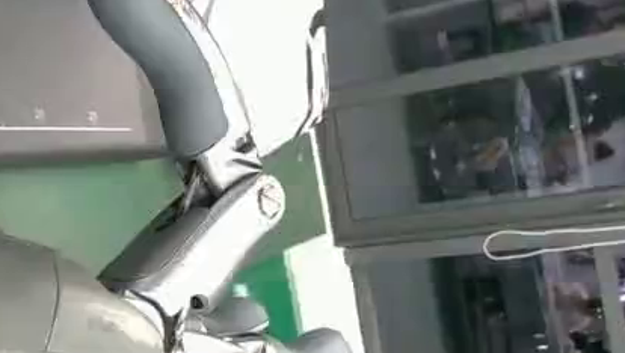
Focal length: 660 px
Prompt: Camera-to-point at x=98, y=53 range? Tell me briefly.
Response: Somewhere near 43.6 cm.

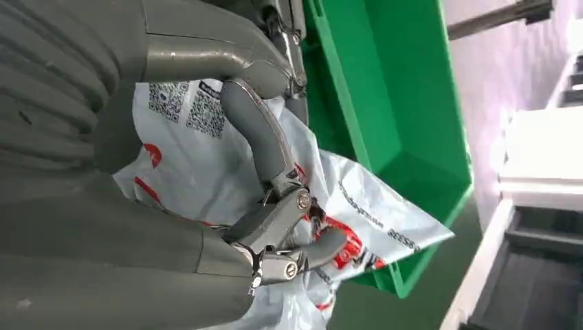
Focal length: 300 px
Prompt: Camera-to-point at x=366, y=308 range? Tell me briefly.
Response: Somewhere near 42.5 cm.

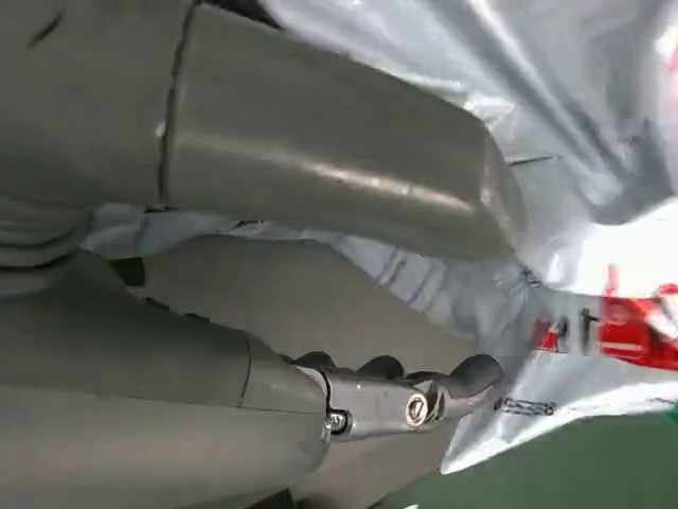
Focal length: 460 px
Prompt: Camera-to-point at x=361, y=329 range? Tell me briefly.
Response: Somewhere near 25.5 cm.

